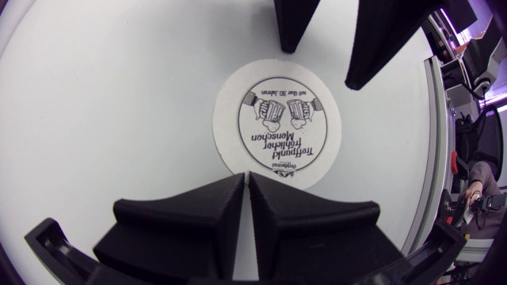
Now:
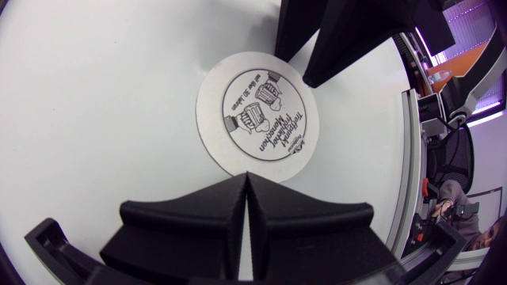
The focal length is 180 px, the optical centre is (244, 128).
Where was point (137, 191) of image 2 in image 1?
[138, 131]
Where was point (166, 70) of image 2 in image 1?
[169, 34]
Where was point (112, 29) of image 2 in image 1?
[125, 12]
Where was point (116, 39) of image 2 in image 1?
[129, 18]
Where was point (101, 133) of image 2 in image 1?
[113, 87]
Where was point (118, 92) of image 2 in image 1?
[129, 55]
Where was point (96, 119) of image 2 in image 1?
[110, 77]
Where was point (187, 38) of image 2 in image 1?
[187, 9]
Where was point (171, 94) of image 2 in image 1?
[172, 51]
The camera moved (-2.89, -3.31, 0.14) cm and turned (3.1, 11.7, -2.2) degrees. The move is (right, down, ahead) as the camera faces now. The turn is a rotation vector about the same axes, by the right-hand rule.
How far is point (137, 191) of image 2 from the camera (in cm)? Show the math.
Match in image 1: (138, 131)
Lens distortion: too large to triangulate
Estimated depth ≈ 8.8 cm
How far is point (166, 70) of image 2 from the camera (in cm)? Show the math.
Match in image 1: (169, 34)
Lens distortion: too large to triangulate
Estimated depth ≈ 11.0 cm
